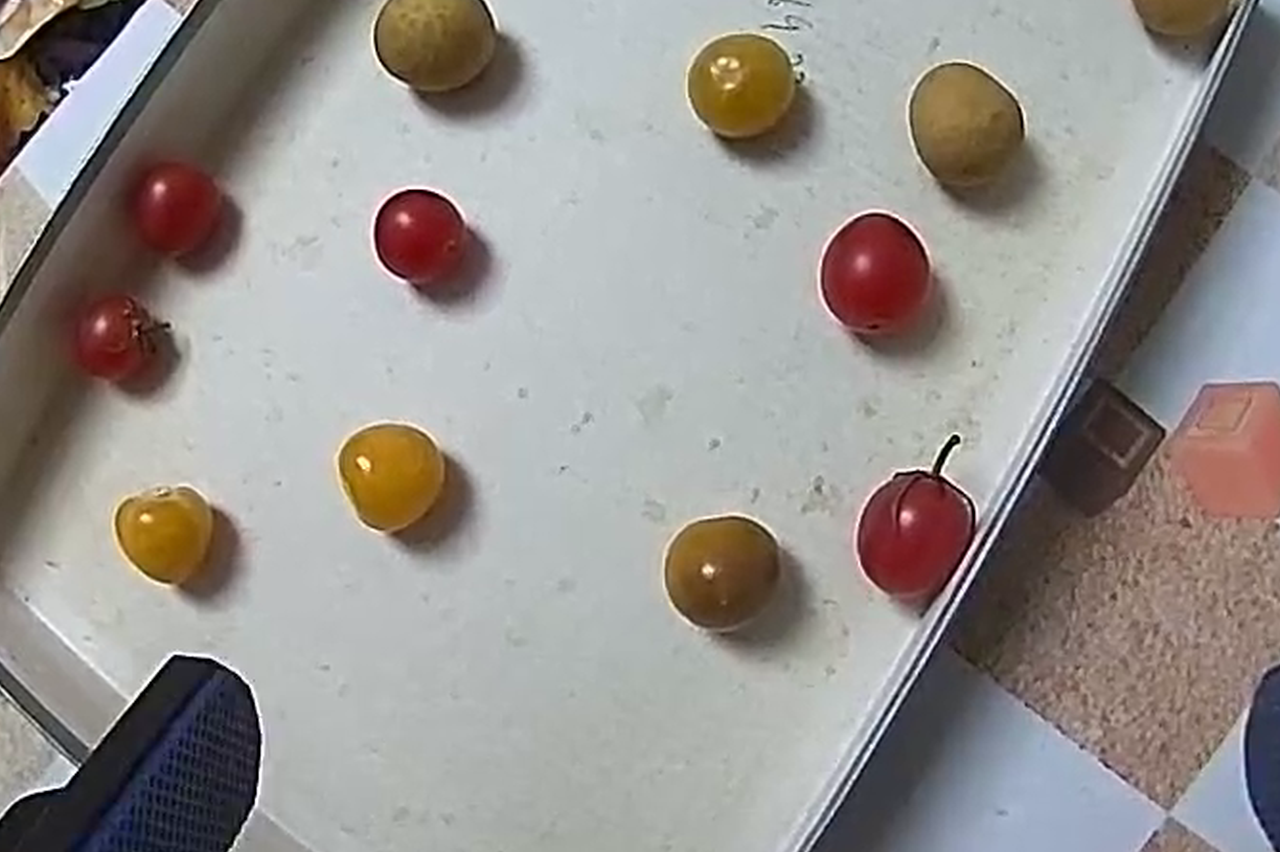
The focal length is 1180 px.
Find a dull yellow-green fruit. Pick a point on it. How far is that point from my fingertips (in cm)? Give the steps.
Where the fingertips would meet: pixel (756, 657), depth ≈ 12.9 cm
Dull yellow-green fruit: pixel (962, 119), depth ≈ 23.6 cm
Forward = object depth − fingertip depth = 23.6 − 12.9 = 10.7 cm
Right of the fingertips ≈ 4.3 cm
Down from the fingertips ≈ -8.0 cm
Distance = √(forward² + right² + down²) = √(10.7² + 4.3² + (-8.0)²) = 14.0 cm
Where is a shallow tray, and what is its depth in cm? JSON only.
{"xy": [537, 810], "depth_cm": 22.7}
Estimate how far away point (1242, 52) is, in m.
0.263
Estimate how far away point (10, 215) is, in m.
0.278
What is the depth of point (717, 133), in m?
0.252
